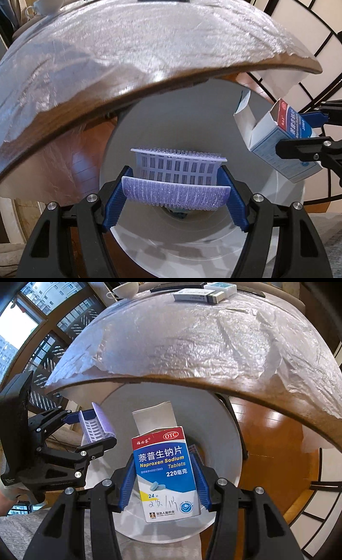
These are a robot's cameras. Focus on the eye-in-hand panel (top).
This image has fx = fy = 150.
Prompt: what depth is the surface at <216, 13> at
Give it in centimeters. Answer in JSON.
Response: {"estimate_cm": 15.9}

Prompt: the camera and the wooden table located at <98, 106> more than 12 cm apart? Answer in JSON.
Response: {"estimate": false}

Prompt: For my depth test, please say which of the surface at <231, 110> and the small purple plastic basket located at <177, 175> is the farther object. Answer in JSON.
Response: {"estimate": "surface at <231, 110>"}

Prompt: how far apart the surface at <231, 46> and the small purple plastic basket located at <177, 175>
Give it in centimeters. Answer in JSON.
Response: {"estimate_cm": 13.5}

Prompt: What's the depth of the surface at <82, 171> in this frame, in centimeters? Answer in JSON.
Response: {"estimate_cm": 77.6}

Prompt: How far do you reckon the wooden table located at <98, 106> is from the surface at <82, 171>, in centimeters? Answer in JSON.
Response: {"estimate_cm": 88.1}

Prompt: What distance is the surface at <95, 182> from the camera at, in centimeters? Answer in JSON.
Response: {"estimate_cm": 77.3}

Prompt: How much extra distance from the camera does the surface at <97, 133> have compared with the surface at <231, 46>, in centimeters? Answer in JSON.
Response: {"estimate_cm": 76.2}

